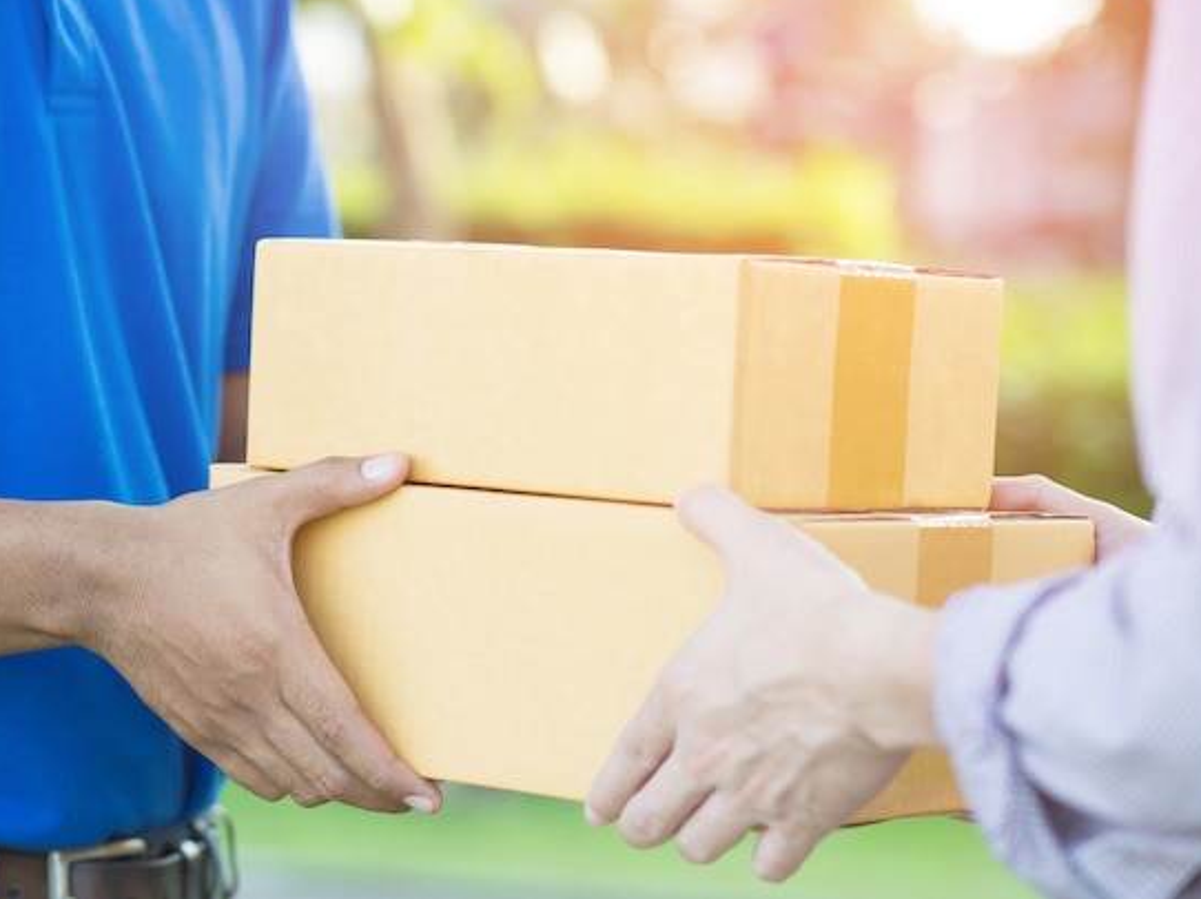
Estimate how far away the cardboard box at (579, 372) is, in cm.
168.7
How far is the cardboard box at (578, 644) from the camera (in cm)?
168.8
